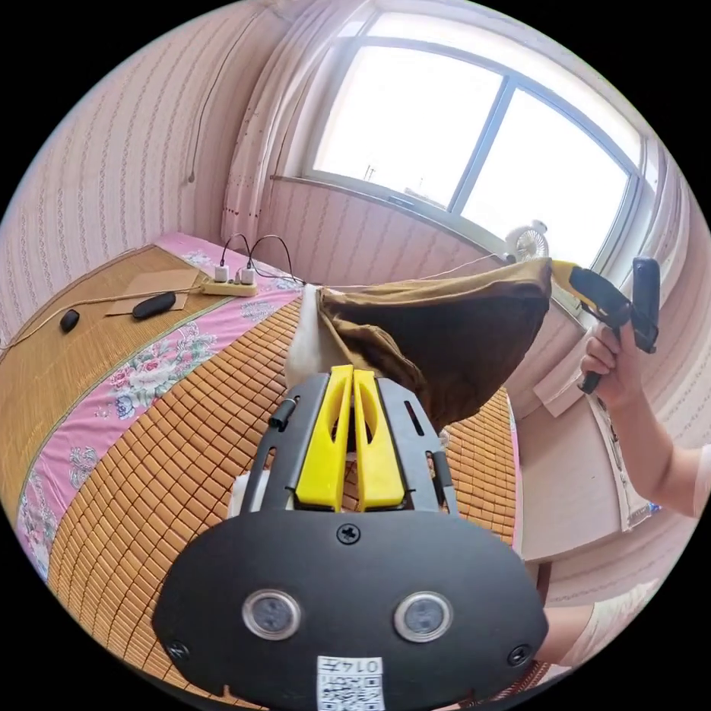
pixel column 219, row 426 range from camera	336 millimetres
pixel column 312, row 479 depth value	63 millimetres
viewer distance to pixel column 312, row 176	1105 millimetres
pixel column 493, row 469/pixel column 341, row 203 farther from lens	pixel column 341, row 203
